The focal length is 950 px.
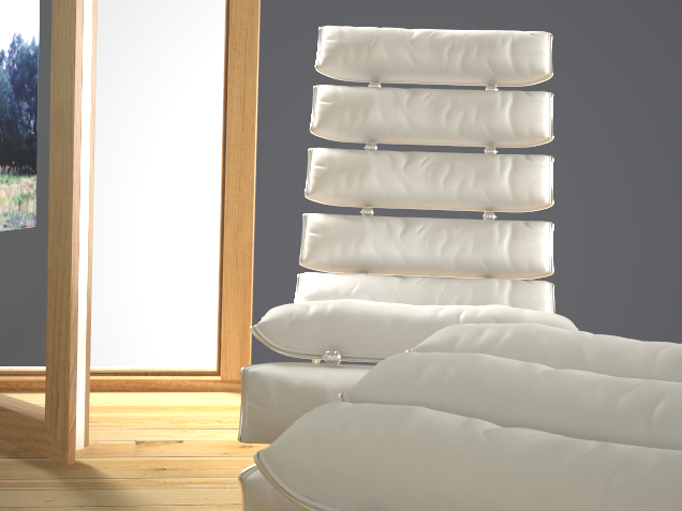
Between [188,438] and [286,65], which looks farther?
[286,65]

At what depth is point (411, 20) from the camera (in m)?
2.61

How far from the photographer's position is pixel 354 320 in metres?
1.61

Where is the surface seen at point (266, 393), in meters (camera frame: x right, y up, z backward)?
(-0.12, -0.22, -1.53)

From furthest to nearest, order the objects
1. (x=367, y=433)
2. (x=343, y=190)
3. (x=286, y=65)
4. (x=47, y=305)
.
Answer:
(x=286, y=65) → (x=343, y=190) → (x=47, y=305) → (x=367, y=433)

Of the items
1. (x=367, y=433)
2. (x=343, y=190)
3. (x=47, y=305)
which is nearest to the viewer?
(x=367, y=433)

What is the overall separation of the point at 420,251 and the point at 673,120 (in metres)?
1.06

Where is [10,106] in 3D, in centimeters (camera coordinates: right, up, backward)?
(-70, 32, -207)

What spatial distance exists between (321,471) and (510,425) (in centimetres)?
21

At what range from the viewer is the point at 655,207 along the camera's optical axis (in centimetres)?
271

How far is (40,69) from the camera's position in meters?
1.99

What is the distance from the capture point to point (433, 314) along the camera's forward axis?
1.61m

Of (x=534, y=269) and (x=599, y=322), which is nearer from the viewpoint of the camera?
(x=534, y=269)

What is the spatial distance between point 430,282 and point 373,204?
255 mm

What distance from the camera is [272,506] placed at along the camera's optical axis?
157 cm

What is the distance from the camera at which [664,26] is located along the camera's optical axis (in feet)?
8.71

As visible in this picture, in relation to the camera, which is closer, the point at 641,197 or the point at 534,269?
the point at 534,269

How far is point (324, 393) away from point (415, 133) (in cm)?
87

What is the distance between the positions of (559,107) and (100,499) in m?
1.61

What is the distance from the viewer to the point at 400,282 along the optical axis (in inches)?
81.0

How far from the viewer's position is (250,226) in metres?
2.61

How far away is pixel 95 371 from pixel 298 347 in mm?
1229

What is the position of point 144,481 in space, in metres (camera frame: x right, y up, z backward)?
(-0.38, -0.44, -1.92)
